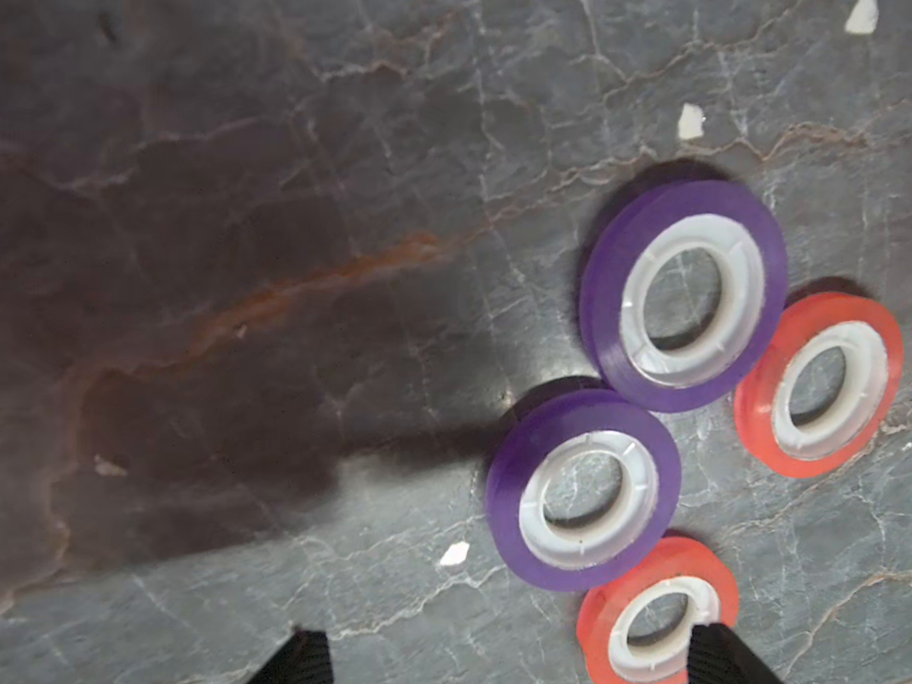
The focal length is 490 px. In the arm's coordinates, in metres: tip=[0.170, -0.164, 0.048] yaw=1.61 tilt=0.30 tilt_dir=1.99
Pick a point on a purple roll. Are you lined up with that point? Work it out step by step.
Purple roll: at (585, 489)
Going straight down, the gripper lands at: (469, 524)
Error right in the picture ~ 0.033 m
Error up in the picture ~ 0.005 m
Picture right, in the arm's axes = (cos(yaw), sin(yaw)) = (cos(1.61), sin(1.61)) = (-0.039, 0.999)
Picture up, in the arm's axes = (-sin(yaw), cos(yaw)) = (-0.999, -0.039)
Move = error right * picture right + error up * picture up = 0.033 * (-0.039, 0.999) + 0.005 * (-0.999, -0.039) = (-0.006, 0.033) m
Target = tip + move = (0.170, -0.164) + (-0.006, 0.033) = (0.164, -0.131) m
Length of the move = sqrt((-0.006)**2 + 0.033**2) = 0.034 m
Lined up (within 0.02 m)? 0.034 >= 0.02, so no
